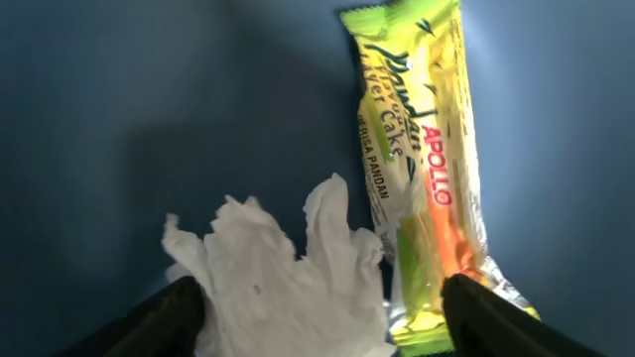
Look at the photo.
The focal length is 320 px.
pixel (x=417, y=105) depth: 117 millimeters
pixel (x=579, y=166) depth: 147 millimeters
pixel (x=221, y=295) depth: 90 millimeters
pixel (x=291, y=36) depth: 127 millimeters
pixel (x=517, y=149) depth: 140 millimeters
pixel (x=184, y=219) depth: 117 millimeters
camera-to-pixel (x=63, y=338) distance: 110 millimeters
